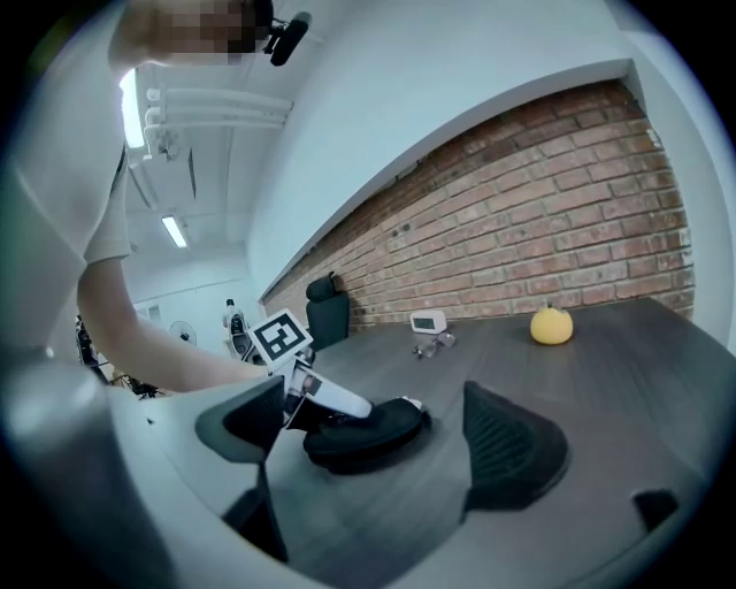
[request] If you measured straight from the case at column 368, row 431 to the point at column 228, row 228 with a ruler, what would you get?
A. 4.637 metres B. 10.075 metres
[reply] A
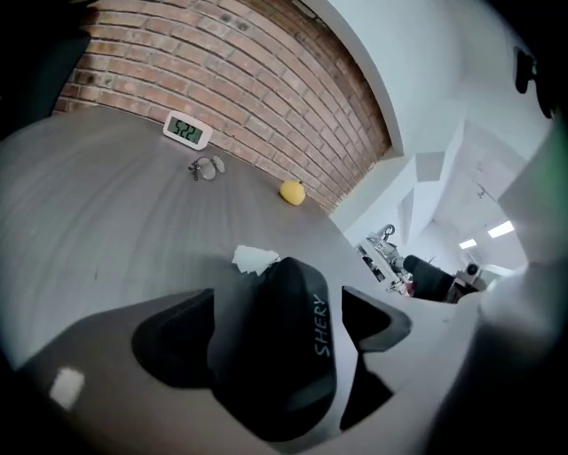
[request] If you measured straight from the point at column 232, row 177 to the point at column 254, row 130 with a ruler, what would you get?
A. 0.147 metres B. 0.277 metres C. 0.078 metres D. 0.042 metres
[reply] B
